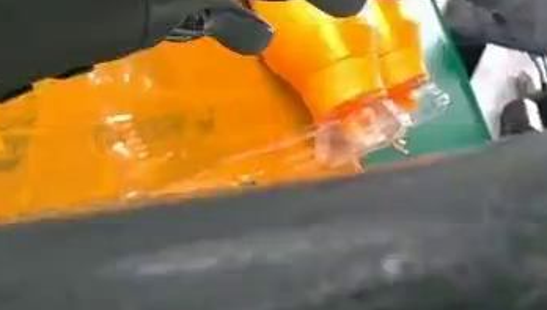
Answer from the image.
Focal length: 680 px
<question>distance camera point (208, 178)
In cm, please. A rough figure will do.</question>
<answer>about 37 centimeters</answer>
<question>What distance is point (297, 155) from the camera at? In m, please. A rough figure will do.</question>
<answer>about 0.44 meters</answer>
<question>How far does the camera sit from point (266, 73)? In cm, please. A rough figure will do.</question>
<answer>about 45 centimeters</answer>
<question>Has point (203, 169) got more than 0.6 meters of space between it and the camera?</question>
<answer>no</answer>
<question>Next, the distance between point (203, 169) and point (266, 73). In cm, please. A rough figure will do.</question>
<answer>about 11 centimeters</answer>
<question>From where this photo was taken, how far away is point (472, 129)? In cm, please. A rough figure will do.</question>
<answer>about 73 centimeters</answer>
